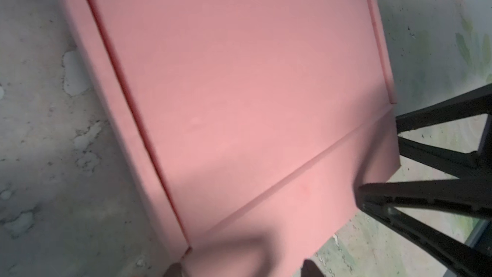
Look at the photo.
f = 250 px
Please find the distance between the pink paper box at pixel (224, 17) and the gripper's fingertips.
~3.6 in
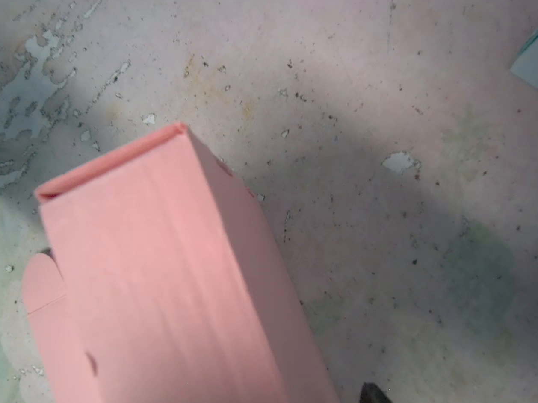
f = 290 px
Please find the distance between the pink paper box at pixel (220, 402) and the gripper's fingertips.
~1.5 in
